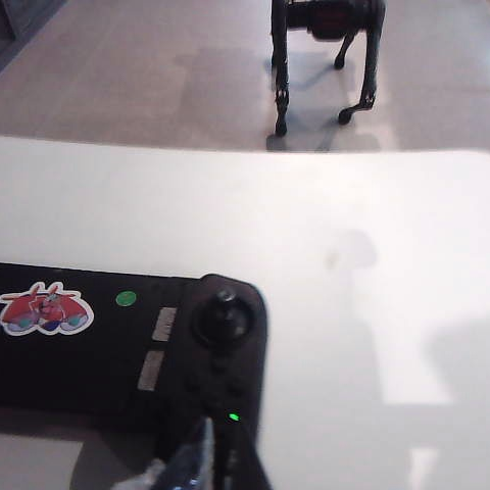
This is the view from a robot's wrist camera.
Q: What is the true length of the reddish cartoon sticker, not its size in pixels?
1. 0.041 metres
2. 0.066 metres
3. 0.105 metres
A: 1
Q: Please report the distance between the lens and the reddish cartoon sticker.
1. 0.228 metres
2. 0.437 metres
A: 1
